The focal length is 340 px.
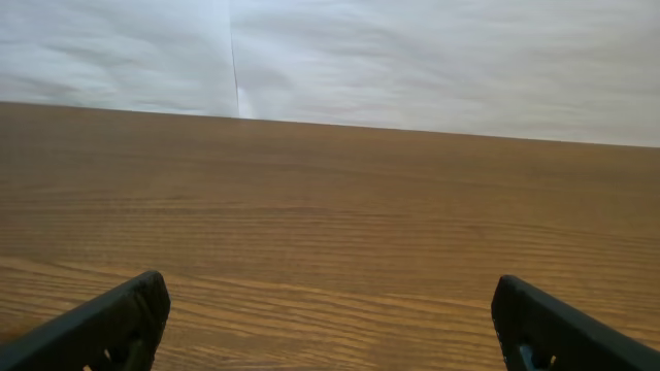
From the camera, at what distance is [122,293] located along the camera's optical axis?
3.23 inches

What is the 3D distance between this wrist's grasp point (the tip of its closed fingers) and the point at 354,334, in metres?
0.196

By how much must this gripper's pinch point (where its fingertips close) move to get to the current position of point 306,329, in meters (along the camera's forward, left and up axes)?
(0.176, 0.018, -0.084)

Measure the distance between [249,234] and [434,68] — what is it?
40.8 centimetres

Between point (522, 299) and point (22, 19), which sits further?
point (22, 19)

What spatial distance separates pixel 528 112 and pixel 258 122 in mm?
482

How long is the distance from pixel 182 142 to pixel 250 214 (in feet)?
0.772

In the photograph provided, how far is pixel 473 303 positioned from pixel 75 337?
30.7 cm

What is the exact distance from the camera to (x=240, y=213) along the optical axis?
0.402 metres

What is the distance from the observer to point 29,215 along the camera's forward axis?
382mm

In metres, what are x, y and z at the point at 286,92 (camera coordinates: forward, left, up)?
(0.606, 0.076, 0.174)

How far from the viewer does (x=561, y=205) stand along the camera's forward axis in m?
0.441

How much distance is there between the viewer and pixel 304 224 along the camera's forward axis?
1.278 feet

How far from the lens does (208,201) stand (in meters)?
0.419

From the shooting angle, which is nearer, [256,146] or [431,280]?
[431,280]

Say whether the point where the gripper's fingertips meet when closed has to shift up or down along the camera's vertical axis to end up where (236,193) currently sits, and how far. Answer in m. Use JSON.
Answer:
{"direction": "up", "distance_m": 0.025}

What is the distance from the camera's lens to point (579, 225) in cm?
40.6

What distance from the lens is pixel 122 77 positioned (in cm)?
62.2

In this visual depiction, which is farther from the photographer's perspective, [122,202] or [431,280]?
[122,202]

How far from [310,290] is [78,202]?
31.2cm

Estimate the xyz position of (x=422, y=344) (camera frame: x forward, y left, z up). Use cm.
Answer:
(26.7, -7.5, -12.4)

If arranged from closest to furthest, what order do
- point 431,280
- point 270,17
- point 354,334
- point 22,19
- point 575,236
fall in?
point 354,334, point 431,280, point 575,236, point 270,17, point 22,19

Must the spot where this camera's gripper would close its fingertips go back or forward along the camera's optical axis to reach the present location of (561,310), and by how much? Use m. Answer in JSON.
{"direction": "back", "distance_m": 0.024}

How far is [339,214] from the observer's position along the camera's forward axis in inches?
16.03

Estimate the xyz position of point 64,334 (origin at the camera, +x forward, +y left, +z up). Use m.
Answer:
(0.065, 0.051, -0.028)

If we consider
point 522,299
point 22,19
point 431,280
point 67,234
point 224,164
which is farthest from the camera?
point 22,19

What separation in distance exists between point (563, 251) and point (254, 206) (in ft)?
1.160
